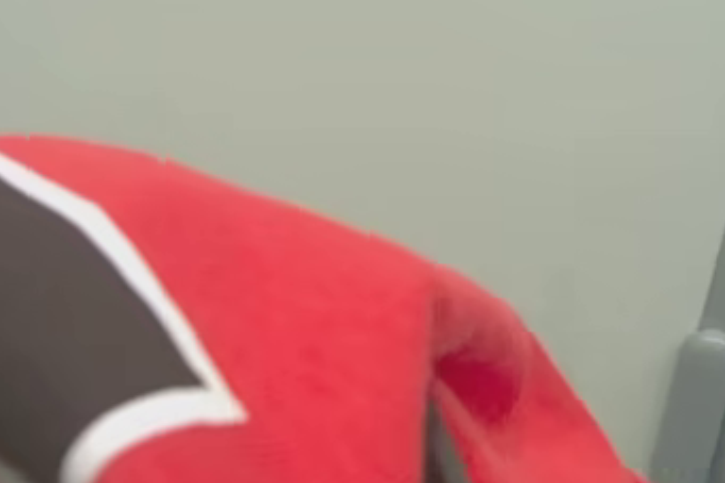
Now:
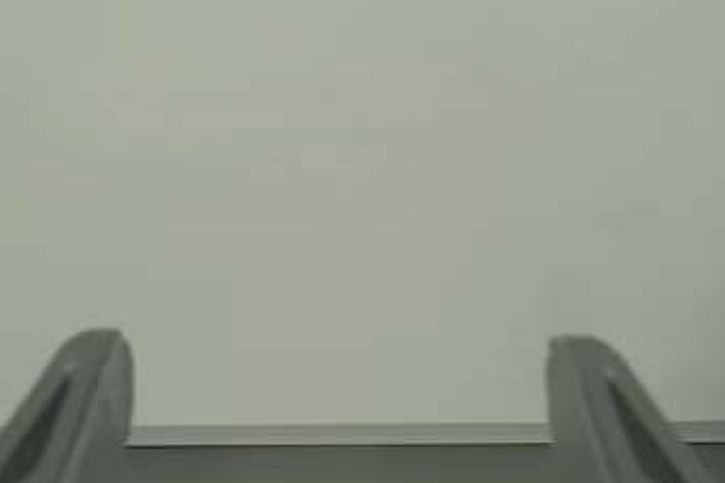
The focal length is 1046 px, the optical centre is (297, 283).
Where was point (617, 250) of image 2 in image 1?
[540, 315]
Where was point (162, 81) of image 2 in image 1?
[96, 62]
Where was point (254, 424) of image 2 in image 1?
hidden
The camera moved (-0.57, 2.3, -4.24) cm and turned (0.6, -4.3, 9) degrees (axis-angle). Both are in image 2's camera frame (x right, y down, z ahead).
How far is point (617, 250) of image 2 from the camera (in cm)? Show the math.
Match in image 1: (540, 315)
Lens distortion: small
With the camera's turn undone = (540, 315) rotated by (-0.6, 4.3, -9) degrees = (627, 281)
Shift in y = 281 - 250 = 31 px
Pixels from centre = 281 - 283 = -2 px
Depth = (focal length * move down - pixels from centre * move ahead) / shift = (1046 * 2.3 - (-2) * (-4.24)) / 31 = (2405.8 - 8.48) / 31 = 2397.32 / 31 = 77.3 cm
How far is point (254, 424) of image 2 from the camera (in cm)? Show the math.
Match in image 1: hidden, so can't triangulate
Estimated depth ~ 88.6 cm
